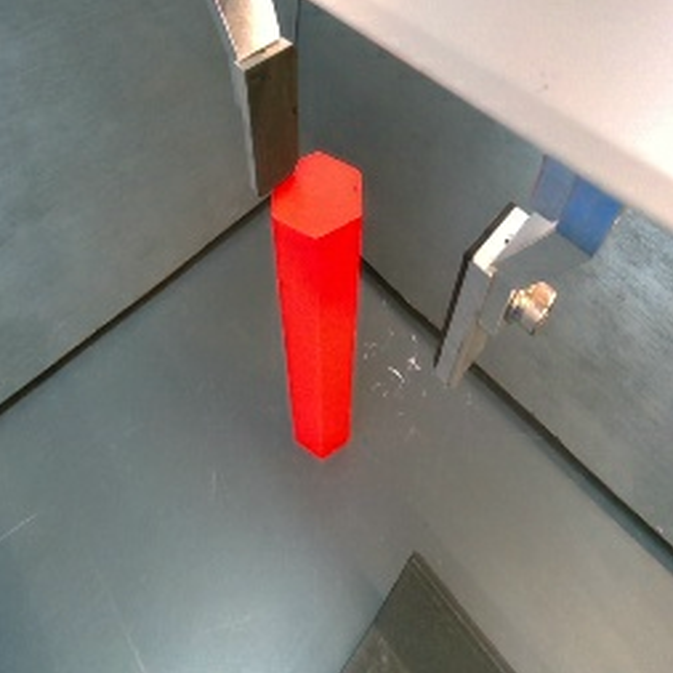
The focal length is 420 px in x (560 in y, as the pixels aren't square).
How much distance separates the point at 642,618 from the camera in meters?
0.239

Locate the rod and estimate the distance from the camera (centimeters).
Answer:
[320, 304], 18.0 centimeters

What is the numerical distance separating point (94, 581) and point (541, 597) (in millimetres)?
261

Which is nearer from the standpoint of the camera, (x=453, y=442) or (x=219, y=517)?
(x=219, y=517)

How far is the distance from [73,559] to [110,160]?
0.696ft

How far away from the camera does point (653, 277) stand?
0.831ft

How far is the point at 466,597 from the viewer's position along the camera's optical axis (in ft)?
0.791

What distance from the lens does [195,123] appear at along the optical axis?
0.344m

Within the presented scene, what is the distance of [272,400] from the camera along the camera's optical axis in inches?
11.70

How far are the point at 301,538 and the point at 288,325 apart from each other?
0.360 feet

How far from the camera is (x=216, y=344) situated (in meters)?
0.318

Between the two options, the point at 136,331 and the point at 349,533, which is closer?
the point at 349,533

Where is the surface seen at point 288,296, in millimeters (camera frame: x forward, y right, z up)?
(188, -22, 13)

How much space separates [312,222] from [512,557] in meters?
0.198

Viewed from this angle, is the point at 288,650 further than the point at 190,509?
No

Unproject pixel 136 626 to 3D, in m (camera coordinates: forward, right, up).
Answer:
(0.229, -0.112, -0.122)

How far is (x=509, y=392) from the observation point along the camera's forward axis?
29.0 centimetres

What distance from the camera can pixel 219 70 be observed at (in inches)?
13.86
